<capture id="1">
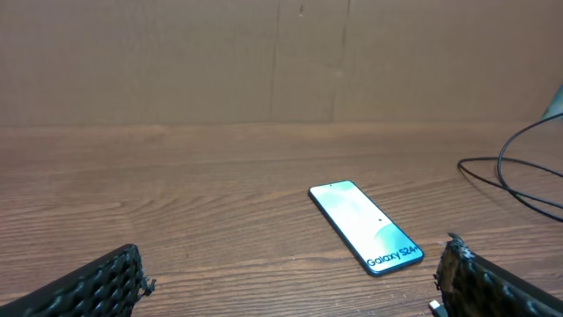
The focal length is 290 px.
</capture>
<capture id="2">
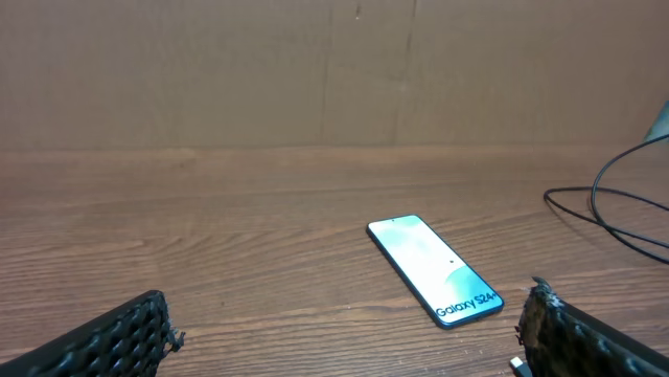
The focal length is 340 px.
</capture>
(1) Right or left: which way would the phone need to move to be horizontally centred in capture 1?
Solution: Left.
